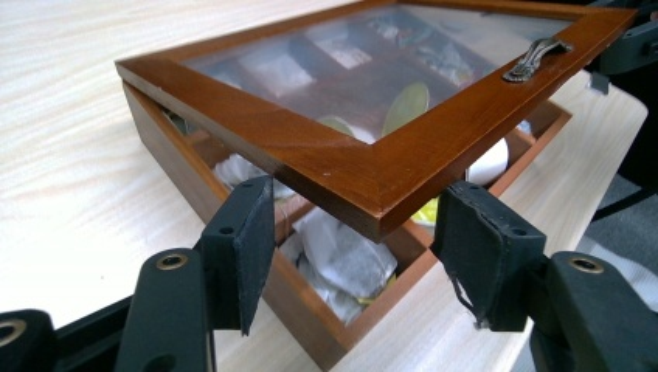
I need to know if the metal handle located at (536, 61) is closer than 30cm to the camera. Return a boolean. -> true
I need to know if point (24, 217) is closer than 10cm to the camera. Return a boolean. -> false
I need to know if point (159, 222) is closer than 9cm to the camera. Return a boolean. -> false
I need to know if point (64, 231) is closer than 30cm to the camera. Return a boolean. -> true
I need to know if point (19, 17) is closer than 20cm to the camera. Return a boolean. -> false
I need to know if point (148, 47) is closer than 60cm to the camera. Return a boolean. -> true
